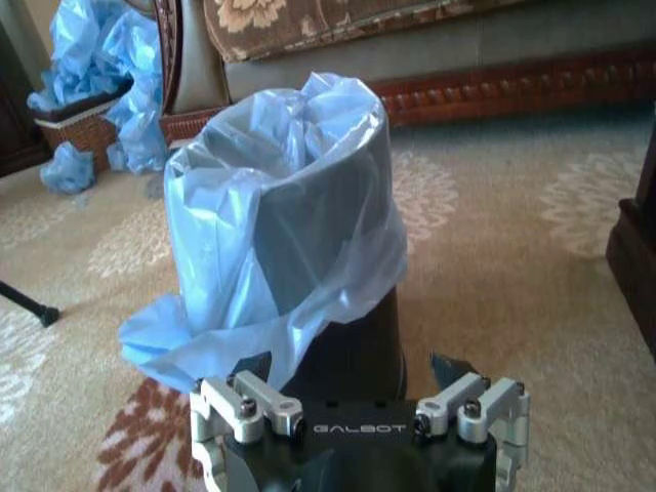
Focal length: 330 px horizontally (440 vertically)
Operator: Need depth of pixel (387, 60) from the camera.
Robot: 0.803 metres
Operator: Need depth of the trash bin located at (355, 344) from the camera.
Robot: 0.334 metres
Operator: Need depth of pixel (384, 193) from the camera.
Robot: 0.286 metres
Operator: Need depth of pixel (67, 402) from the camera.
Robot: 0.516 metres
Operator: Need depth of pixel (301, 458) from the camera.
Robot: 0.113 metres
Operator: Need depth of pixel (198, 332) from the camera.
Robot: 0.286 metres
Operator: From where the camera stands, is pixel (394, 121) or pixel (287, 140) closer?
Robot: pixel (287, 140)
